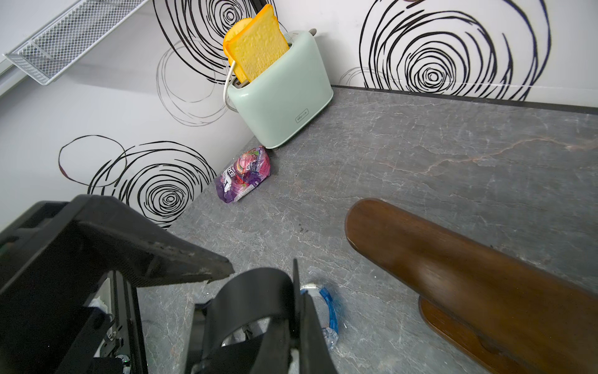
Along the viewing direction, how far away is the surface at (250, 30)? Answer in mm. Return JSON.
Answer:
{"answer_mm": 390}
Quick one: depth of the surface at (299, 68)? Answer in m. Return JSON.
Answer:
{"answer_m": 0.452}
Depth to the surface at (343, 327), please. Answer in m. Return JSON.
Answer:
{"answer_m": 0.274}
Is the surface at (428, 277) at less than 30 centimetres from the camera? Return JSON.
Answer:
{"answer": true}
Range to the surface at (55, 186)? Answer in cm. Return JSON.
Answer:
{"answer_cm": 46.8}
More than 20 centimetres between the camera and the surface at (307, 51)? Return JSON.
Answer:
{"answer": true}
